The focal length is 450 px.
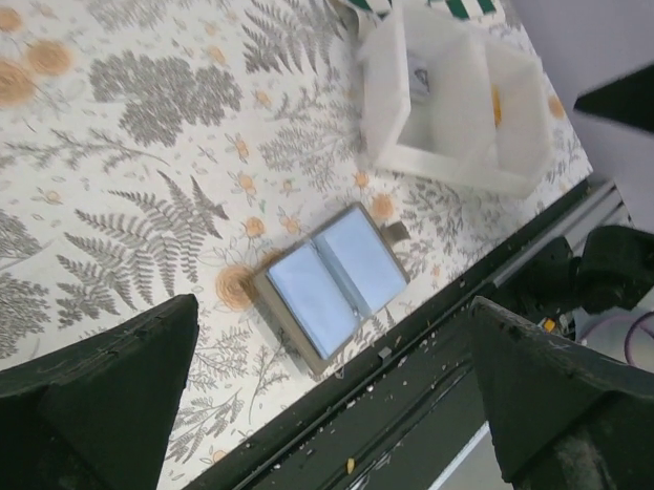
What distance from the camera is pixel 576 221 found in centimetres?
67.9

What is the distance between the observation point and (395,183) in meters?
0.51

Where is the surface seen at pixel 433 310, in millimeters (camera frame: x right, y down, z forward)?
(120, 73, 506)

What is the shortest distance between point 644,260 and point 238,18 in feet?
1.59

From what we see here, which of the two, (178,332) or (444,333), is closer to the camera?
(178,332)

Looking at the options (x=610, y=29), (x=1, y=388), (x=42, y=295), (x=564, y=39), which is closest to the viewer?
(x=1, y=388)

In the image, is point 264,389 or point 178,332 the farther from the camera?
point 264,389

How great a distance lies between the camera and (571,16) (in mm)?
700

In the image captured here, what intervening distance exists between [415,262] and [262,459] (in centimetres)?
25.4

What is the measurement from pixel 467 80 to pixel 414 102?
7.0 centimetres

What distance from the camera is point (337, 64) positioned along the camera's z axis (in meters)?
0.51

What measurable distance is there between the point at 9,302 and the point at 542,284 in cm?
54.2

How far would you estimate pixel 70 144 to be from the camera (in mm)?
356

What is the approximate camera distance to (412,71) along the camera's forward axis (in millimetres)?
548

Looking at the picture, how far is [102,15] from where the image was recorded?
390 mm

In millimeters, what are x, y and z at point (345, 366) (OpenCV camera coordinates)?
(19, 117, 434)

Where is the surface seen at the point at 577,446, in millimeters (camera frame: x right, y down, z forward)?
(45, 36, 80)

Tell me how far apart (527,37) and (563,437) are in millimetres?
795

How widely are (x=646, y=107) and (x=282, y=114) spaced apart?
31.1 cm

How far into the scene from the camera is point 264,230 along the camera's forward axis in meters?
0.42

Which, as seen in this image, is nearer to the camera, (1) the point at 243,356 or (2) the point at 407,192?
(1) the point at 243,356

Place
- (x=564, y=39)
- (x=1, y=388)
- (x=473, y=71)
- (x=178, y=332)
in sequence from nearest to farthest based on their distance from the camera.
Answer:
(x=1, y=388) → (x=178, y=332) → (x=473, y=71) → (x=564, y=39)

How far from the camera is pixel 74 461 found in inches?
3.17
